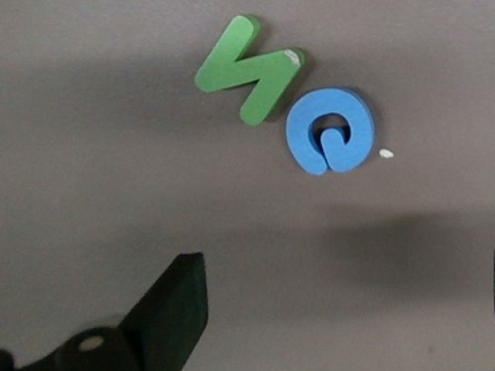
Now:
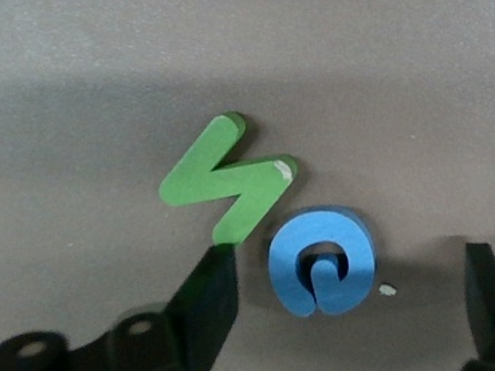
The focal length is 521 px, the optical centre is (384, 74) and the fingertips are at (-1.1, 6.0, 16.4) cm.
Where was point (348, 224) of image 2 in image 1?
[349, 99]
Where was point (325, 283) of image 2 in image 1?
[333, 147]
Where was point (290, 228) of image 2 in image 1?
[302, 103]
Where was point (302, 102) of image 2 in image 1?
[305, 1]
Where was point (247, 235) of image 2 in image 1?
[267, 111]
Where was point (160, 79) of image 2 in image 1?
out of view
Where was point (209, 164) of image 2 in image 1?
[233, 56]
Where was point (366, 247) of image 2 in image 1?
[365, 117]
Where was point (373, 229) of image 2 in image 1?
[370, 104]
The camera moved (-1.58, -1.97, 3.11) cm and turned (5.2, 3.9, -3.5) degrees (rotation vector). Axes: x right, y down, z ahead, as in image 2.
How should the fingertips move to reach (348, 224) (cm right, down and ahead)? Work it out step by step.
Match in image 1: (349, 99)
Lens distortion: small
Without the rotation = (349, 99) rotated by (-5.2, -3.9, 3.5) degrees = (310, 144)
Disparity in y = 144 - 224 = -80 px
Pixels from centre = 144 - 74 = 70 px
Depth = (focal length * move down - pixels from centre * move ahead) / disparity = (521 * (-1.97) - 70 * 3.11) / (-80) = (-1026.37 - 217.7) / (-80) = -1244.07 / (-80) = 15.6 cm
Right of the camera = (x - centre x) * depth / focal length = (348 - 384) * 15.6 / 521 = -1.1 cm
Down from the camera = (y - centre y) * depth / focal length = (224 - 74) * 15.6 / 521 = 4.5 cm
Offset = (right, down, depth) - fingertips = (-1.1, 4.5, 15.6) - (-1.1, 6.0, 16.4) = (0.0, -1.5, -0.8) cm
Would closing now pinch that exact spot? maybe
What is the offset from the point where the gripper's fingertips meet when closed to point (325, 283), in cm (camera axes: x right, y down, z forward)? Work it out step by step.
Match in image 1: (333, 147)
Lens distortion: small
Without the rotation = (333, 147) rotated by (-5.2, -3.9, 3.5) degrees = (290, 192)
Disparity in y = 192 - 283 = -91 px
Pixels from centre = 192 - 74 = 118 px
Depth = (focal length * move down - pixels from centre * move ahead) / disparity = (521 * (-1.97) - 118 * 3.11) / (-91) = (-1026.37 - 366.98) / (-91) = -1393.35 / (-91) = 15.3 cm
Right of the camera = (x - centre x) * depth / focal length = (325 - 384) * 15.3 / 521 = -1.7 cm
Down from the camera = (y - centre y) * depth / focal length = (283 - 74) * 15.3 / 521 = 6.1 cm
Offset = (right, down, depth) - fingertips = (-1.7, 6.1, 15.3) - (-1.1, 6.0, 16.4) = (-0.6, 0.1, -1.1) cm
Would closing now pinch that exact spot? yes
